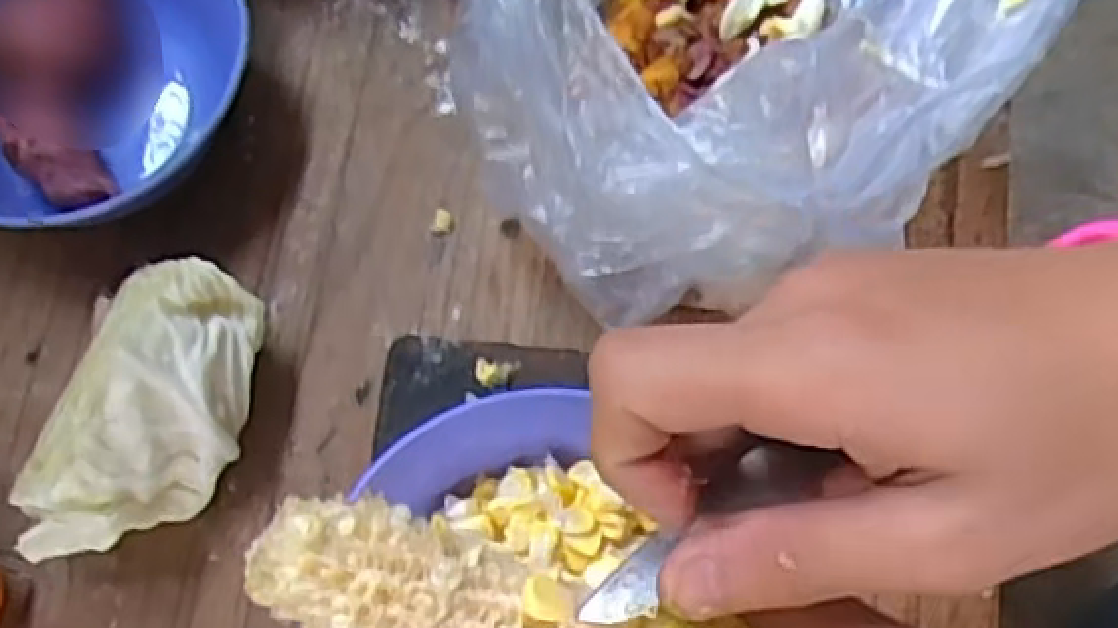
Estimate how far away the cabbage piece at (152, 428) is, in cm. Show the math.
Endpoints: (195, 257), (46, 561)
Actual size ≈ 11.9 cm
Apparent size = sqrt((195 - 46)^2 + (561 - 257)^2) = 339 px
Focal length ≈ 1110 px
Depth = focal length * actual size / apparent size = 1110 * 11.9 / 339 = 39.0 cm
